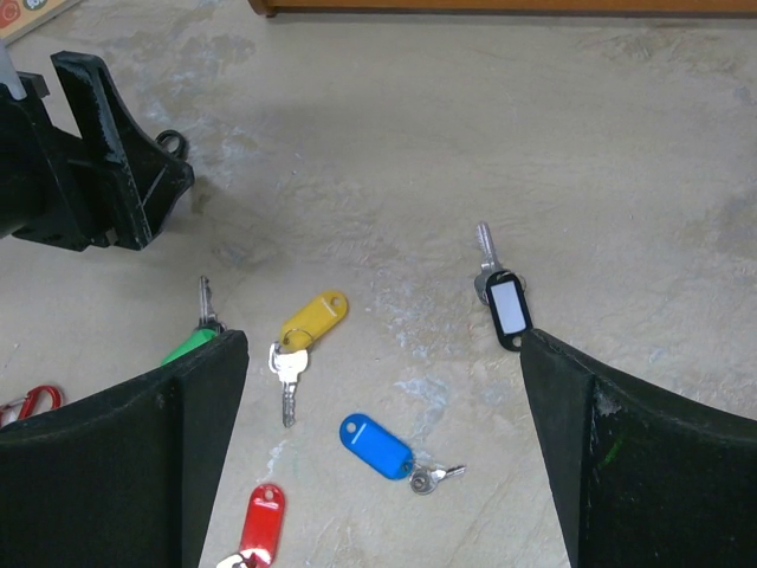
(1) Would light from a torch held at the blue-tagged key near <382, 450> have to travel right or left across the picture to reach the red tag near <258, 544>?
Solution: left
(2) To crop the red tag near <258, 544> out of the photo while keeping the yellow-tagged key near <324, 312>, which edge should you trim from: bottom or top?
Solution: bottom
